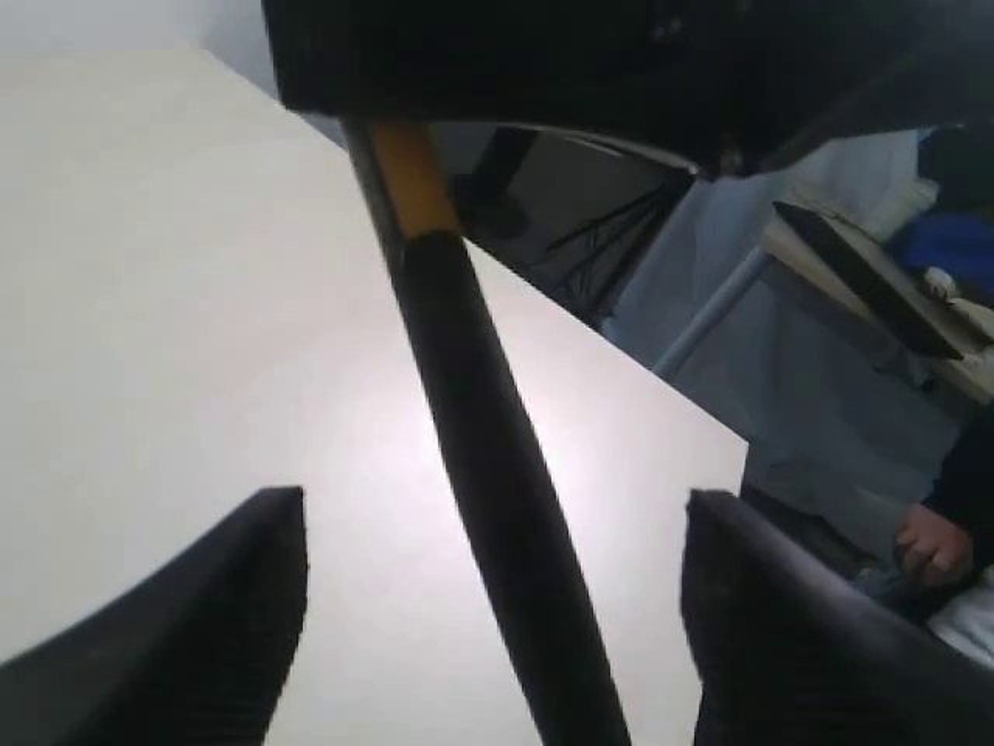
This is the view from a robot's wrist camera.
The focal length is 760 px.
Please tell me the depth of the hammer at (x=482, y=434) as seen from the camera. 9.4 cm.
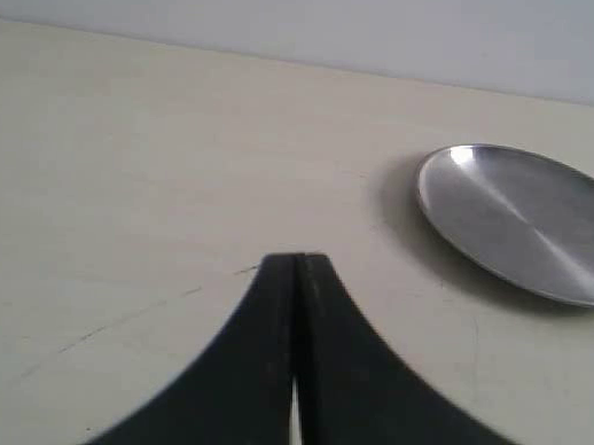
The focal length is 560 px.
Please tell me the depth of the plate at (x=540, y=223) as seen from the camera. 48.5 cm.
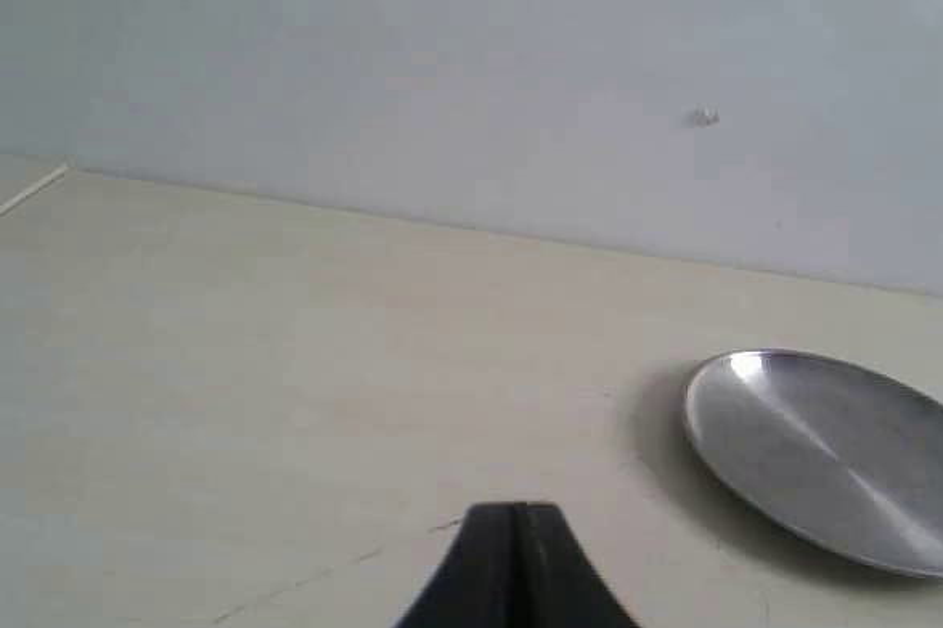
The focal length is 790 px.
Please tell me the depth of the plate at (x=860, y=460) as seen from the camera. 48.5 cm.
